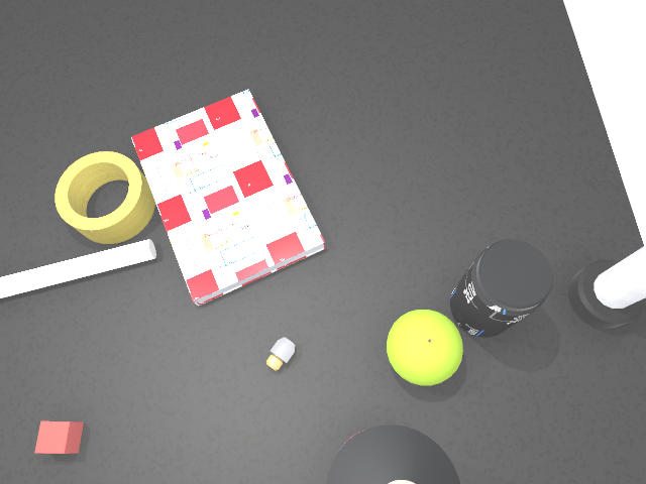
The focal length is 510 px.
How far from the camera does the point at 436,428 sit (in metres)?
0.558

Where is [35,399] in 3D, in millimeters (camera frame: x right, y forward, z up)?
(-330, 590, -182)

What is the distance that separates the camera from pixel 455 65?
0.725 m

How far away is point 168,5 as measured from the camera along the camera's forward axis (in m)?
0.790

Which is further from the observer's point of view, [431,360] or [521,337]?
[521,337]

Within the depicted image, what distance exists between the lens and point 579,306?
57.6 cm

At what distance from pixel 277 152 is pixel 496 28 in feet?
1.230

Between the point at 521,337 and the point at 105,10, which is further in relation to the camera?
the point at 105,10

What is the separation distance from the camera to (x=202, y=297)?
607mm

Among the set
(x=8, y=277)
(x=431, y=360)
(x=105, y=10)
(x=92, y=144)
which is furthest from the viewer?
(x=105, y=10)

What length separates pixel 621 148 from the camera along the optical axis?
5.513 feet

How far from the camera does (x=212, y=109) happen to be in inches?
27.25

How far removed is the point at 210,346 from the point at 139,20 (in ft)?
1.692

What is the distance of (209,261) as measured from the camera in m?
0.615

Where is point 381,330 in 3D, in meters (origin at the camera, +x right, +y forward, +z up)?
(0.068, 0.599, -0.103)

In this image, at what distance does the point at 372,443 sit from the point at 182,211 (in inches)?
16.25

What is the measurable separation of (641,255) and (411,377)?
24.7 cm
